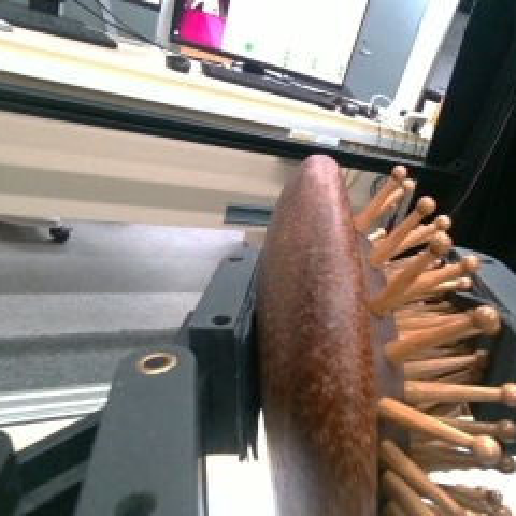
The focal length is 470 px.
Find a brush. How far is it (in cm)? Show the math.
Location: (411, 377)
Opposite edges: (259, 336), (497, 333)
Span in pixels = √((497 - 259)² + (336 - 333)²) = 238 px
True span ≈ 4.4 cm
Distance = focal length × true span / span in pixels = 470 × 4.4 / 238 = 8.7 cm
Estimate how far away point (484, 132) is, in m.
1.29
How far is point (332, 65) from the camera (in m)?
1.65
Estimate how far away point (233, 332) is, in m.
0.08
